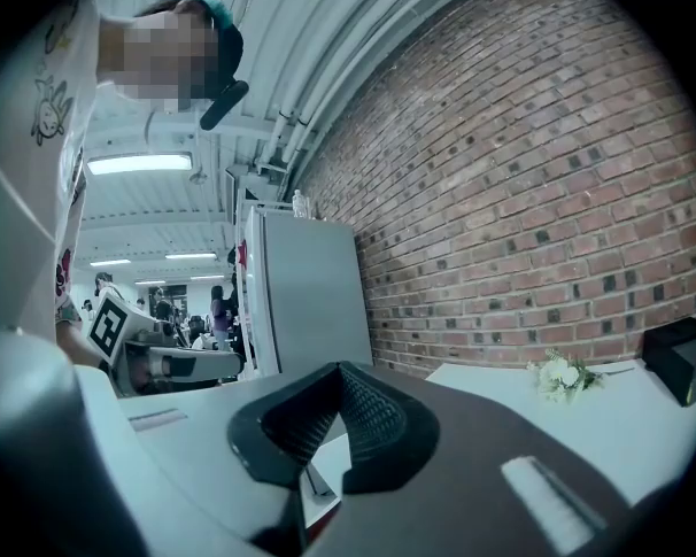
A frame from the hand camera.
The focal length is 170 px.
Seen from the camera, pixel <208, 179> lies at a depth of 1799 millimeters.
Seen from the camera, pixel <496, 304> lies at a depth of 476 millimeters.
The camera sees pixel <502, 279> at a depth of 459 millimeters.
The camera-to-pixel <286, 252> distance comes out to 730 millimeters.
